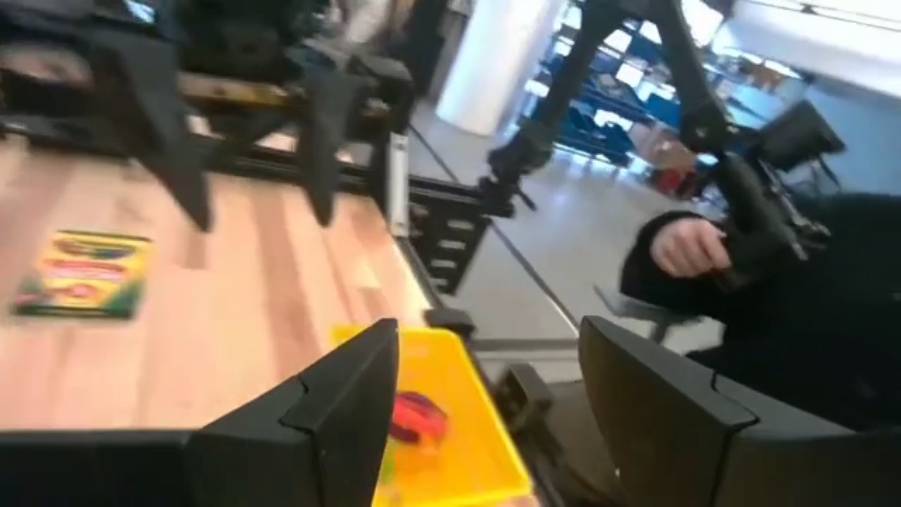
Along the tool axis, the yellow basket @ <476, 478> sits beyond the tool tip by 0.164 m.
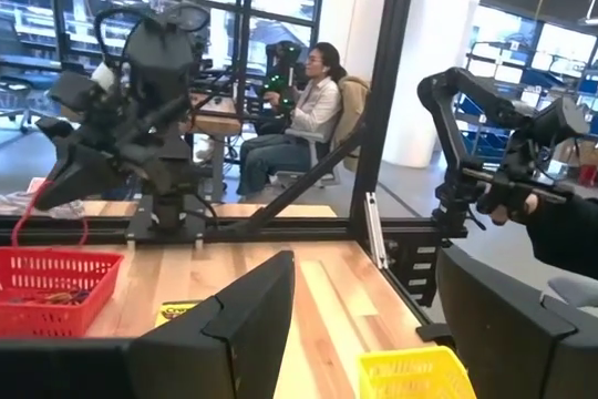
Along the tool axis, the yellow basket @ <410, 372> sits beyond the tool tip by 0.206 m.
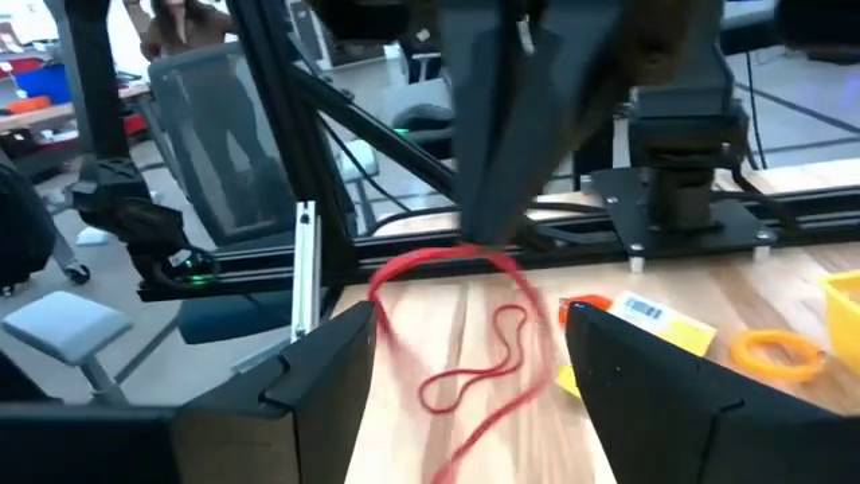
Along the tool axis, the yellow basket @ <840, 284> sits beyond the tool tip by 0.156 m.
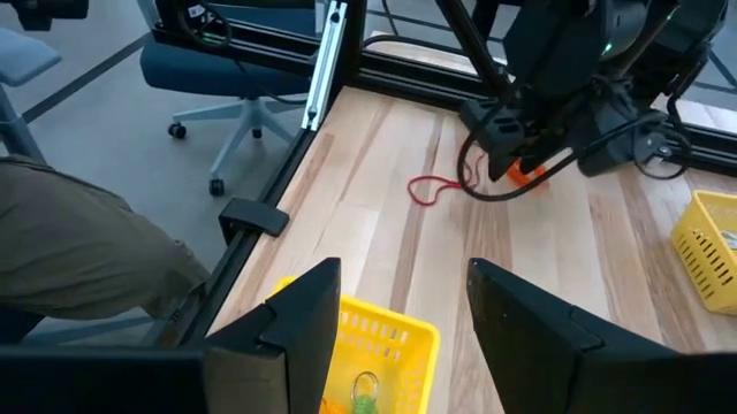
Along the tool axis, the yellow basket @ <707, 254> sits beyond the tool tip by 0.209 m.
